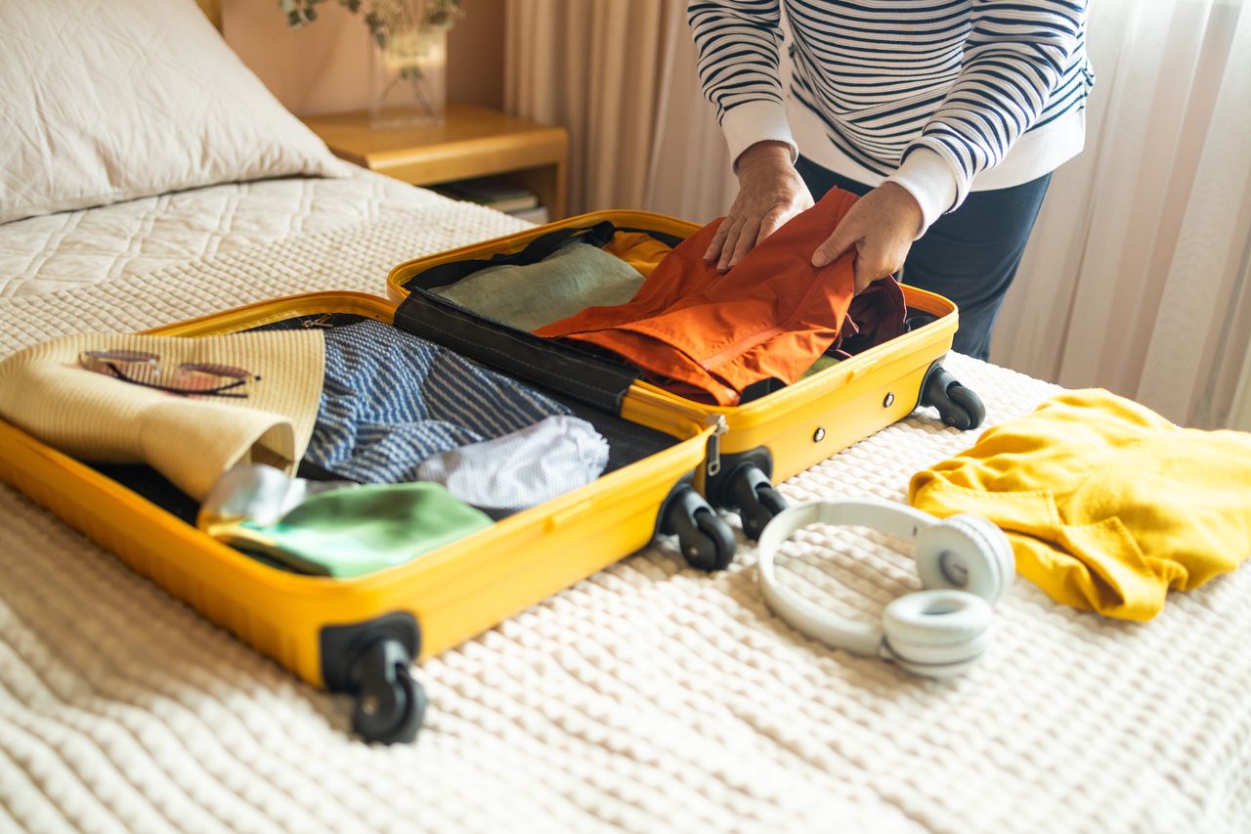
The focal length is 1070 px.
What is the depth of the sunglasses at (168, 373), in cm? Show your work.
Edge pixels: (80, 354), (255, 382)
True size ≈ 12.7 cm
Size in pixels = √((255 − 80)² + (382 − 354)²) = 177 px
Depth = focal length × true size / size in pixels = 1070 × 12.7 / 177 = 76.8 cm
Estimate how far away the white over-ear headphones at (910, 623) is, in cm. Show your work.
Edge pixels: (759, 537), (994, 614)
True size ≈ 15.7 cm
Size in pixels = √((994 − 759)² + (614 − 537)²) = 247 px
Depth = focal length × true size / size in pixels = 1070 × 15.7 / 247 = 68.0 cm
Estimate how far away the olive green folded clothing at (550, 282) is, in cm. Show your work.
Edge pixels: (430, 291), (644, 278)
True size ≈ 21.5 cm
Size in pixels = √((644 − 430)² + (291 − 278)²) = 214 px
Depth = focal length × true size / size in pixels = 1070 × 21.5 / 214 = 107.5 cm
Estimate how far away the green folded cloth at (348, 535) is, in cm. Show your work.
Edge pixels: (207, 532), (491, 521)
True size ≈ 16.8 cm
Size in pixels = √((491 − 207)² + (532 − 521)²) = 284 px
Depth = focal length × true size / size in pixels = 1070 × 16.8 / 284 = 63.3 cm
